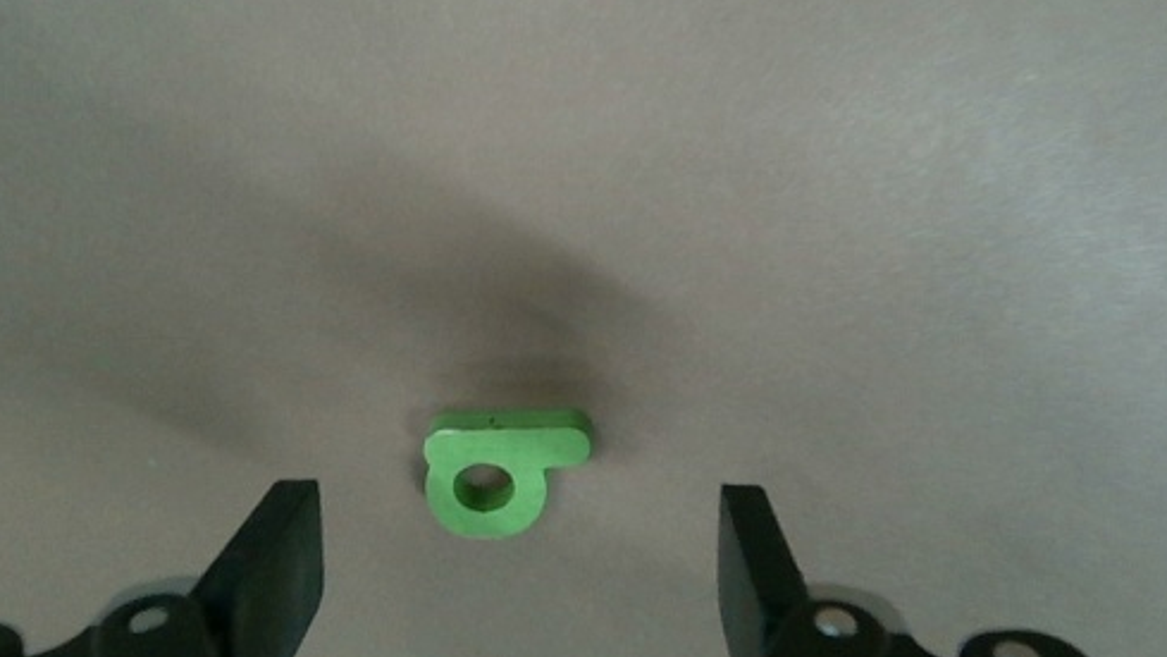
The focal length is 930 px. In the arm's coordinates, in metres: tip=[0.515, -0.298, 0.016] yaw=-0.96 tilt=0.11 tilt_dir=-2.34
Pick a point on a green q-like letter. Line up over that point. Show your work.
Green q-like letter: pixel (492, 467)
Going straight down, the gripper lands at: (521, 505)
Error right in the image ≈ -0.006 m
Error up in the image ≈ 0.005 m
Image right, in the arm's axes = (cos(yaw), sin(yaw)) = (cos(-0.96), sin(-0.96)) = (0.574, -0.819)
Image up, in the arm's axes = (-sin(yaw), cos(yaw)) = (0.819, 0.574)
Move = error right * image right + error up * image up = -0.006 * (0.574, -0.819) + 0.005 * (0.819, 0.574) = (0.001, 0.008) m
New position = tip + move = (0.515, -0.298) + (0.001, 0.008) = (0.516, -0.290) m
Distance to move = sqrt(0.001^2 + 0.008^2) = 0.008 m
Lined up before the move (within 0.02 m)? 0.008 < 0.02, so yes
